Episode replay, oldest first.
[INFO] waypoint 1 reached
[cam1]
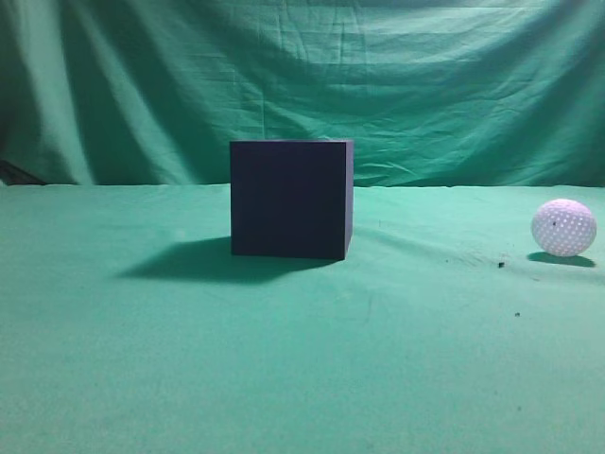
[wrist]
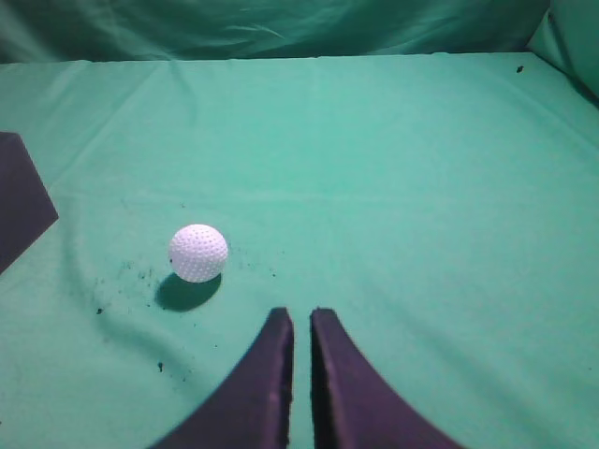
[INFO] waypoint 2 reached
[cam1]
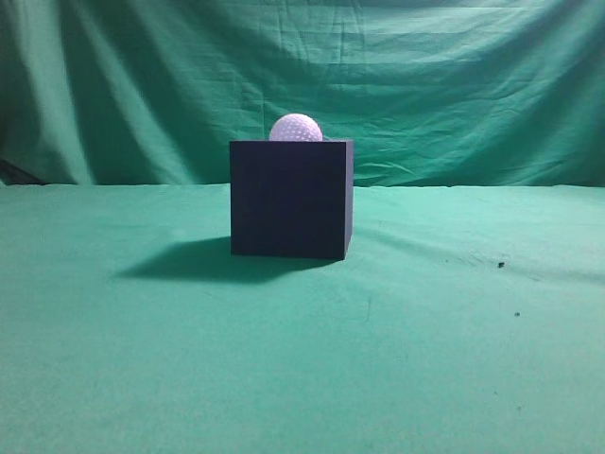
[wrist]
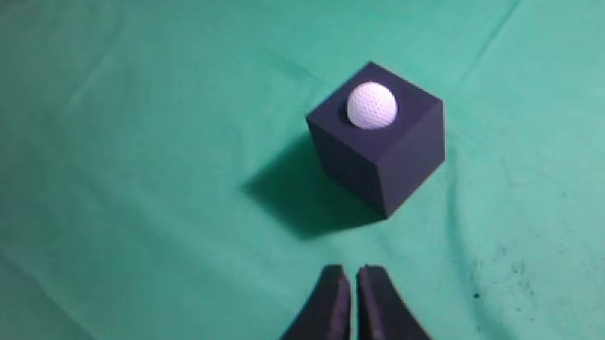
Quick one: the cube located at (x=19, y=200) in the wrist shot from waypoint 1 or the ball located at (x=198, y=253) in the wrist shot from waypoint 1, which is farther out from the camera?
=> cube
